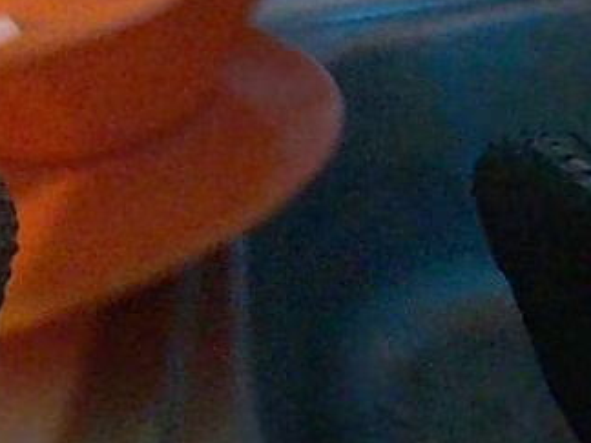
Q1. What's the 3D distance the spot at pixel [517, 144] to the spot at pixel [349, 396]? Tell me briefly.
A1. About 268 millimeters, straight-line.

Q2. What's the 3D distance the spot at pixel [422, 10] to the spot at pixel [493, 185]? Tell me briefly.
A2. About 289 millimeters, straight-line.

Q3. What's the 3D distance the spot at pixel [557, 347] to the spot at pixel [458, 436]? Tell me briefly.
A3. About 247 millimeters, straight-line.

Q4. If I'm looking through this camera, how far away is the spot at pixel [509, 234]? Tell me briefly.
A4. Maybe 101 millimeters.

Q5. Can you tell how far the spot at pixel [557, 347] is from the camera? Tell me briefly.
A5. Depth: 93 millimeters.

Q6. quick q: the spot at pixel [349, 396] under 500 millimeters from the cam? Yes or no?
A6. Yes

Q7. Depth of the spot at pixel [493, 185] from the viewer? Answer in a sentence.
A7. That's 104 millimeters.

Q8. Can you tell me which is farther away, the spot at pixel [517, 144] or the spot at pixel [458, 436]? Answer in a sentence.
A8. It's the spot at pixel [458, 436].

